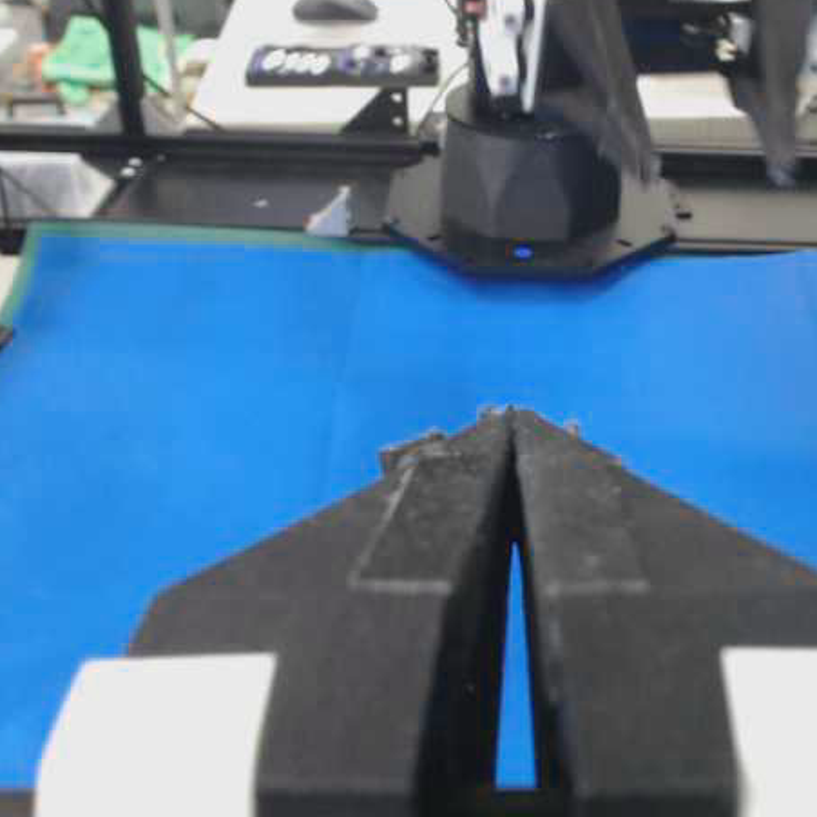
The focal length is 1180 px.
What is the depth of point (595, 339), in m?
0.717
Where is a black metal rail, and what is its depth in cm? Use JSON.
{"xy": [229, 138], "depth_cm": 95.8}
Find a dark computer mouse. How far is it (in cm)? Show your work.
Pixel: (337, 2)
Endpoints: (294, 4), (374, 4)
Span in the image = 374 − 294 = 80 px
Real span ≈ 9.2 cm
Depth = focal length × real span ÷ span in the image = 1180 × 9.2 ÷ 80 = 135.7 cm
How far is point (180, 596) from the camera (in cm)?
7.9
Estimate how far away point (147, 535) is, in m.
0.567
